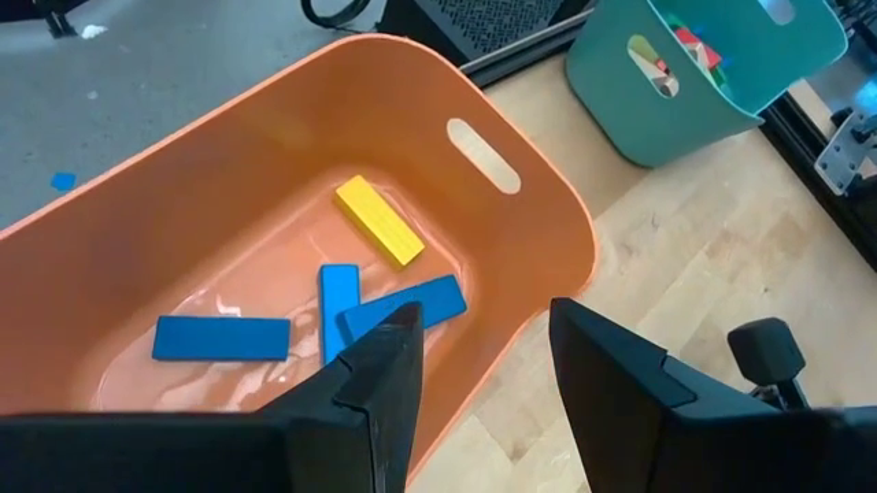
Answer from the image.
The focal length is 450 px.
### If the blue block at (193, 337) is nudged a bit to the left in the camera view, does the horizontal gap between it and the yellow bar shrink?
no

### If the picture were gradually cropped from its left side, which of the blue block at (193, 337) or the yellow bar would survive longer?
the yellow bar

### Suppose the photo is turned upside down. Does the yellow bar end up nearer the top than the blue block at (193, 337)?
no

